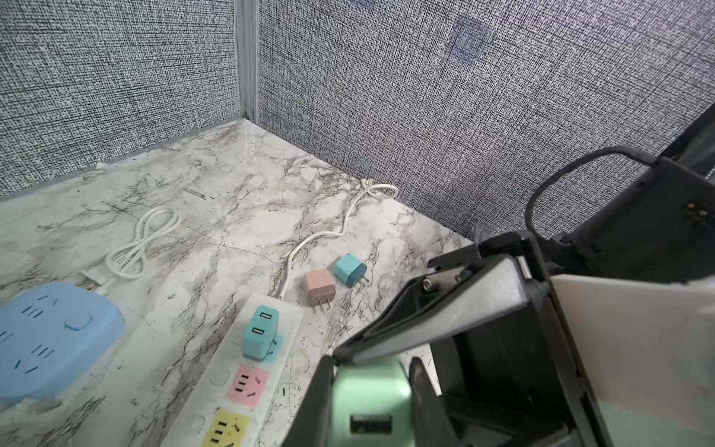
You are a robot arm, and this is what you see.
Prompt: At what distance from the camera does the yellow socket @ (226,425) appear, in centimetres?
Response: 24.1

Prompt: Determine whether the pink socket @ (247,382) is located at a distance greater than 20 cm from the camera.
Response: Yes

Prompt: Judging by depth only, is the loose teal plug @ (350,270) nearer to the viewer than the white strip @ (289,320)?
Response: No

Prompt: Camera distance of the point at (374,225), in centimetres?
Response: 55.1

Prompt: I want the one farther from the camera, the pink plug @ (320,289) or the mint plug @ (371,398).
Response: pink plug

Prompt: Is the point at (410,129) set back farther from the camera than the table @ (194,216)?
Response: Yes

